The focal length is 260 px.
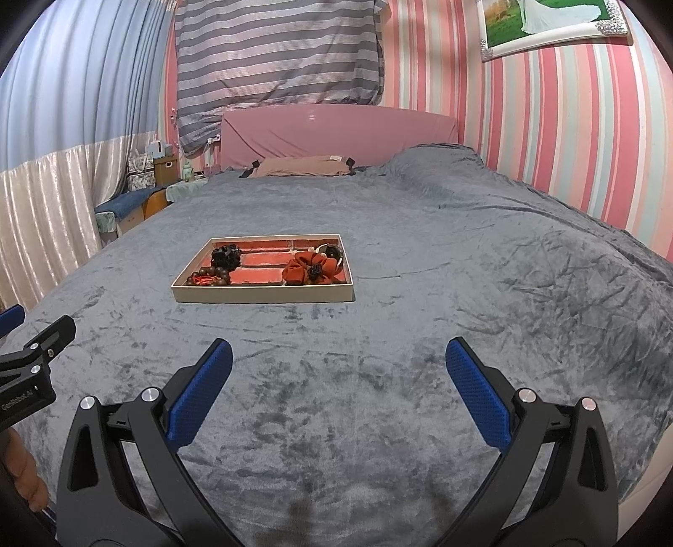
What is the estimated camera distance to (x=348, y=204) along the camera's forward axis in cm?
101.0

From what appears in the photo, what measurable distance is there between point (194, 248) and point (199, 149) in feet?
5.99

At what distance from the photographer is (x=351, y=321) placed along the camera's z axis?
39.6cm

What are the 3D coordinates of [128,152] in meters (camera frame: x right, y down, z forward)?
(-1.753, -0.966, 1.503)

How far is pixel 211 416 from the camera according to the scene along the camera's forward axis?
230 mm

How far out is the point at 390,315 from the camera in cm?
40.9

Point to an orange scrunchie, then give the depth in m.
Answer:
(313, 269), 0.455 m

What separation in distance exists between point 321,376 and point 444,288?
0.30 metres

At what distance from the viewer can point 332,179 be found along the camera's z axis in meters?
1.48

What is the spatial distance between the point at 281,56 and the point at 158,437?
228.6 cm

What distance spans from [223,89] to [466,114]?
6.589 feet

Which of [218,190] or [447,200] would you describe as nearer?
[447,200]

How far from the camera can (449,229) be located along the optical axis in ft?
2.42

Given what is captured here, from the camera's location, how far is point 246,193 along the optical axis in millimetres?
1168

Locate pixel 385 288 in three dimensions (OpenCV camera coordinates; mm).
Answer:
(91, 40, 480)

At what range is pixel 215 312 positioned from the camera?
400mm

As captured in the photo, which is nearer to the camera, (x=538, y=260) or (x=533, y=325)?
(x=533, y=325)

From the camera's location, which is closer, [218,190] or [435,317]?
[435,317]

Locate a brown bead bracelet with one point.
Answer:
(210,276)
